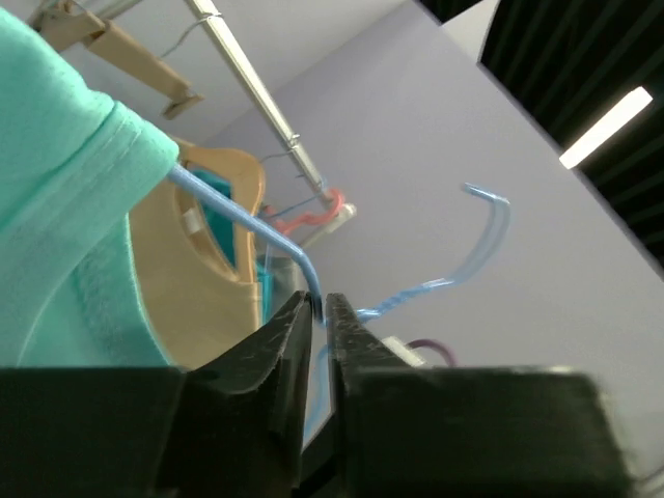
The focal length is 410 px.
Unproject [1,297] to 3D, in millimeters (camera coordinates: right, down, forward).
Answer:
(-110, 14, 133)

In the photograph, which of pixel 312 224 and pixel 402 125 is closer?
pixel 312 224

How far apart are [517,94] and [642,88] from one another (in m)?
0.884

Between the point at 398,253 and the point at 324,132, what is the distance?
303mm

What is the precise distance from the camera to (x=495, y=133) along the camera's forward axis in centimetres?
78.4

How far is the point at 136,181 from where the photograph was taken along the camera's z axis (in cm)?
13.7

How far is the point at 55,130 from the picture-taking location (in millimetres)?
120

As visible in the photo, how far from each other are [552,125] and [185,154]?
254.1 cm

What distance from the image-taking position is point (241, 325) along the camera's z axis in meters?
0.505

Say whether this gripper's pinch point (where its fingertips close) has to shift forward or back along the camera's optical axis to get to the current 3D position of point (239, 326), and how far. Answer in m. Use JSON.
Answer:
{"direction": "forward", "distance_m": 0.356}

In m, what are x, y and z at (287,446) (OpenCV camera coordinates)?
(-0.008, 0.035, 0.073)

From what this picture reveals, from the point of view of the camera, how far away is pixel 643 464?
0.649 meters

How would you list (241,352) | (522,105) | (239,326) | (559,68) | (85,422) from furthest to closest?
(522,105), (559,68), (239,326), (241,352), (85,422)

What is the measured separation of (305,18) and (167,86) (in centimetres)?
44.0

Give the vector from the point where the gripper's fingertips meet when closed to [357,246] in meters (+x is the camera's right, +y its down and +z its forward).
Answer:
(0.050, -0.033, 0.649)

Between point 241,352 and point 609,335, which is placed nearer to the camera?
point 241,352

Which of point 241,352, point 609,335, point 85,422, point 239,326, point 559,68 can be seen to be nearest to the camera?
point 85,422

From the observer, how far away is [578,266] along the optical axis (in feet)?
2.354

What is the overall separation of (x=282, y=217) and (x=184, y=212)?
219 mm

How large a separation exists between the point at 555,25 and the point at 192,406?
2.517 meters

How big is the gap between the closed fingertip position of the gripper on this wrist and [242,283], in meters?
0.379

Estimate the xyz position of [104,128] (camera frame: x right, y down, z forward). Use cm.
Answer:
(-7.2, -4.0, 12.6)

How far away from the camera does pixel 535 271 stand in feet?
2.397

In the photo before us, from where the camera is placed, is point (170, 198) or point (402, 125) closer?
point (170, 198)

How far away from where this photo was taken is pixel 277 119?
1.671ft

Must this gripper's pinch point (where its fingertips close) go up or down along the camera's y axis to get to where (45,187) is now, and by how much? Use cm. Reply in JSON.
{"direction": "up", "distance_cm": 3.8}

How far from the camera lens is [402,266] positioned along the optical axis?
2.547ft
